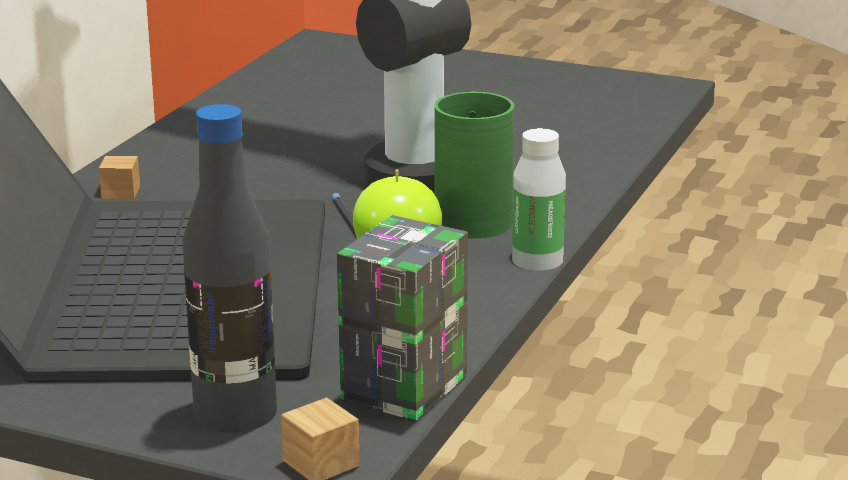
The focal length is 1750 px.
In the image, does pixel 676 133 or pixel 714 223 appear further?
pixel 714 223

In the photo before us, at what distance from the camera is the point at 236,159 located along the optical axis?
1178 millimetres

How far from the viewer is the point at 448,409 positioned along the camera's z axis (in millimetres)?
1277

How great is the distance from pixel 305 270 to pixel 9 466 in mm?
769

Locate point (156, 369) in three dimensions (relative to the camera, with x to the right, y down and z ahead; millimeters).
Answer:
(-200, 97, 1306)

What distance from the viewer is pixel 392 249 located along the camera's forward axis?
4.062 feet

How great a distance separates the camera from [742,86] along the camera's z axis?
13.490 feet

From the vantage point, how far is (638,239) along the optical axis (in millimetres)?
3324

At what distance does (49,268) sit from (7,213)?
5.7 cm

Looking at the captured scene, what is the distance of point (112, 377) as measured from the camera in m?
1.31

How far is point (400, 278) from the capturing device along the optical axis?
3.982 ft

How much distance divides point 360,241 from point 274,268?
0.743 feet

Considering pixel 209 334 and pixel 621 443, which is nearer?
pixel 209 334

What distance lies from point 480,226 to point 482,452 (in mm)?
1134

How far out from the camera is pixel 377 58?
157.5 cm

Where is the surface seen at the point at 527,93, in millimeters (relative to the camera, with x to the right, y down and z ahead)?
(112, -158, 1889)

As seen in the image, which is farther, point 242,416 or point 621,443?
point 621,443
